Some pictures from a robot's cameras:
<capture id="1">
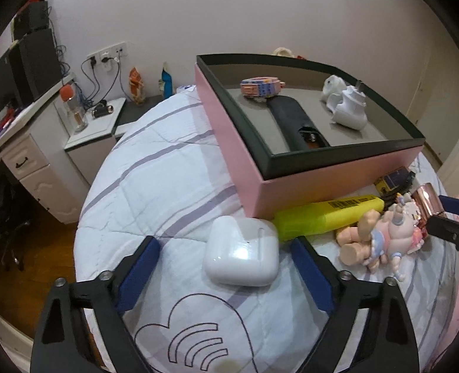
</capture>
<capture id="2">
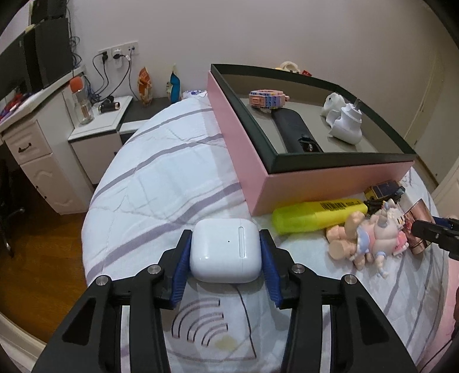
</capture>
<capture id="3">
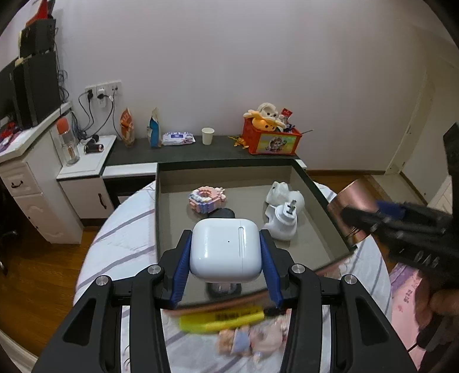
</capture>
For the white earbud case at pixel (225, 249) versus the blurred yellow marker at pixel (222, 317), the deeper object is the blurred yellow marker.
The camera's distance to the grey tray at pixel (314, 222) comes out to 32.0 cm.
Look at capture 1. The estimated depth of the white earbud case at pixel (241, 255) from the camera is 9.0 cm.
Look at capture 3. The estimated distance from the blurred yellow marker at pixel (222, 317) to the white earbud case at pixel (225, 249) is 14.3 cm.
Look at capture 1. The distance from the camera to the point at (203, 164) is 15.2 cm.
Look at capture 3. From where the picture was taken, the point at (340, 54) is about 90.5 cm away.
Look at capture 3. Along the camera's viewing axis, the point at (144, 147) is 97.2 cm out.
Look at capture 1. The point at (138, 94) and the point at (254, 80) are 87.6 cm apart.
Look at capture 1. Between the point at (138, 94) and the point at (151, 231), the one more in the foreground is the point at (151, 231).
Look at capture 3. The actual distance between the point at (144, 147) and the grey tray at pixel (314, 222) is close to 97.9 cm.
